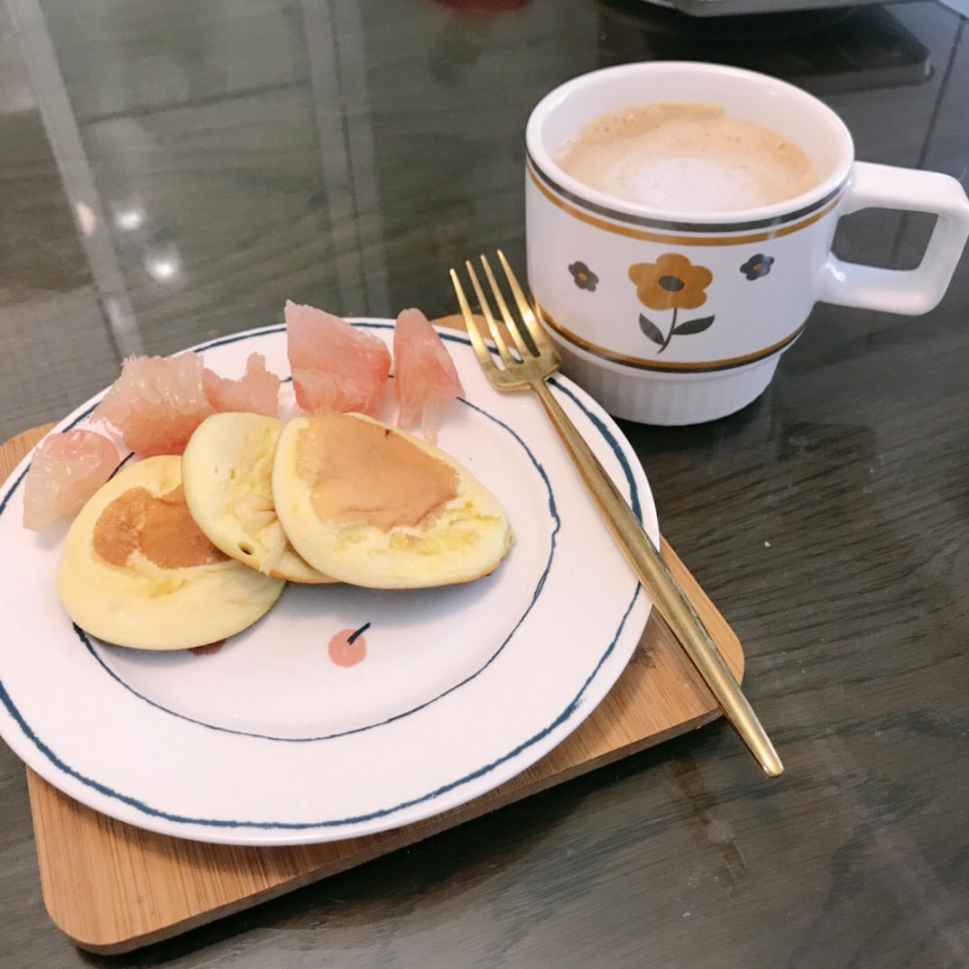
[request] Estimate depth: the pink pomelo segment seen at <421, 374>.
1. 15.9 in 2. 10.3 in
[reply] 1.
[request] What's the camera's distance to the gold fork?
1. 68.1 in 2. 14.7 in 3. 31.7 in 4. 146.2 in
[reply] 2.
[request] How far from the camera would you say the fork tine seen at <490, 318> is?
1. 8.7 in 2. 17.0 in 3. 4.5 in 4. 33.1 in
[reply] 2.
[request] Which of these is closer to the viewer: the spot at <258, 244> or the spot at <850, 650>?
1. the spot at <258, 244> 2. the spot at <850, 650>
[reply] 2.
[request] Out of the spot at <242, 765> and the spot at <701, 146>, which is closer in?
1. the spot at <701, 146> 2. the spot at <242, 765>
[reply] 2.
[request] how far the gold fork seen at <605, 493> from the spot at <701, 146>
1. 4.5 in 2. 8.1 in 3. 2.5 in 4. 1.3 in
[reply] 1.
